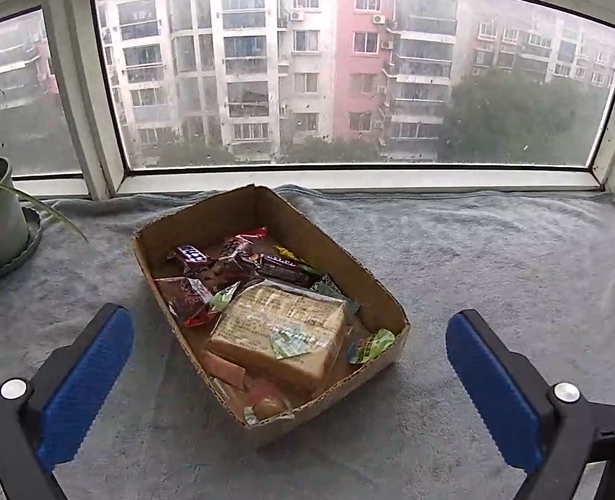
61 cm: is the surface at (17, 334) farther than that from the camera? (yes/no) No.
What's the as-the-crow-flies distance from the surface at (29, 143) to the surface at (345, 66)? No need to be exact. ~51 cm.
how far away is the surface at (348, 295) from the camera in this shot
No need to be exact. ~38 cm.
Say the depth of the surface at (345, 66). No need to be exact. ~45 cm.
I'd like the distance from the camera to the surface at (0, 179). No need to be exact. ~40 cm.
